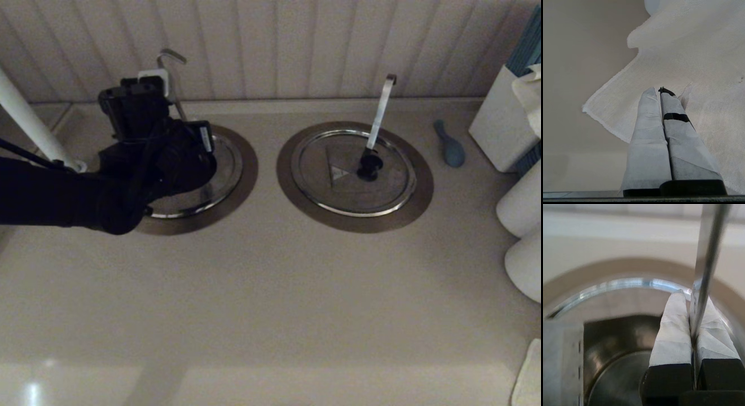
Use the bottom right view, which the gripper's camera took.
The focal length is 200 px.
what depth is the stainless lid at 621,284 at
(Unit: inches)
9.4 inches.

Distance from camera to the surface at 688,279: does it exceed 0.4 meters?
No.

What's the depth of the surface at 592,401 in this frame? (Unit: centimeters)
18.1 centimeters.

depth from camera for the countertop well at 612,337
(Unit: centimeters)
21.2 centimeters.

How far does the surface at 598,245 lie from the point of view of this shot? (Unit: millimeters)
279 millimeters.

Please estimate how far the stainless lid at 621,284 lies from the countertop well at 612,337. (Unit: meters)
0.064 meters.

